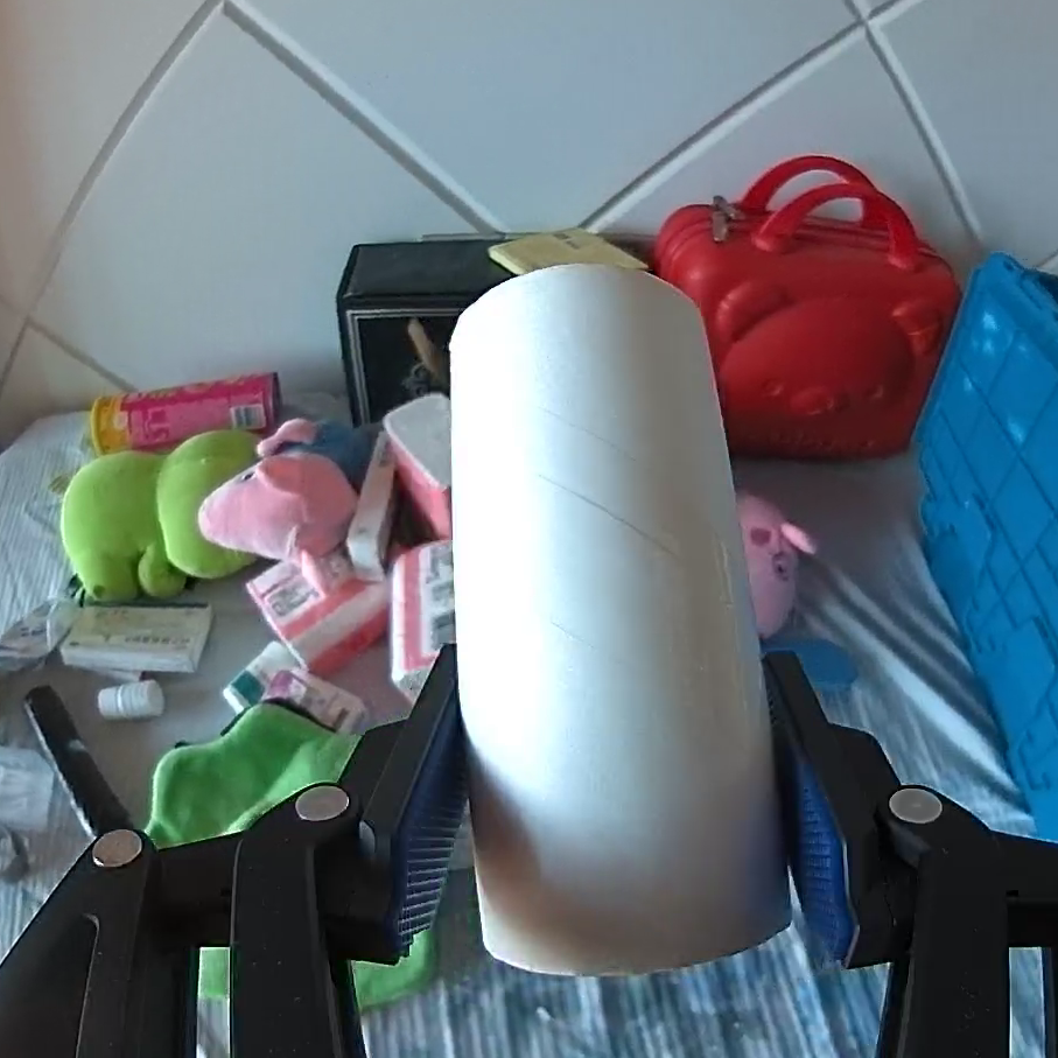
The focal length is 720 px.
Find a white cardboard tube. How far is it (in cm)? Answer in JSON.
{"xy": [612, 694], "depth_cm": 8.4}
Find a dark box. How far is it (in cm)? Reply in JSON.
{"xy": [418, 279], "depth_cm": 59.2}
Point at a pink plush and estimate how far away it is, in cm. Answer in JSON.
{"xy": [775, 542], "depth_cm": 57.6}
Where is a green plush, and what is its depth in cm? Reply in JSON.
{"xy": [126, 516], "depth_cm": 48.5}
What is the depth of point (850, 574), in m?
0.635
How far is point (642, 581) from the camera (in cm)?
9.0
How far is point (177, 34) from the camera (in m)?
0.462
